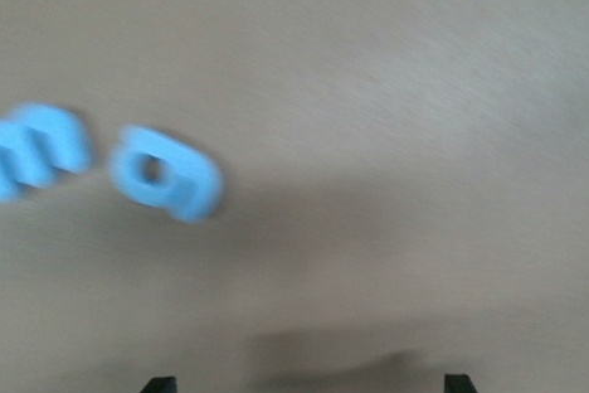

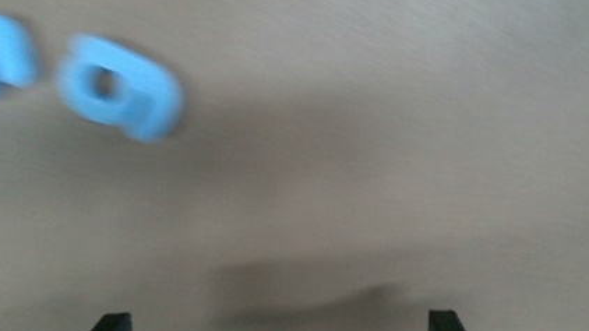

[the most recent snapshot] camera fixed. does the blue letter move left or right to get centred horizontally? right
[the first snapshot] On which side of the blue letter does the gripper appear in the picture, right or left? right
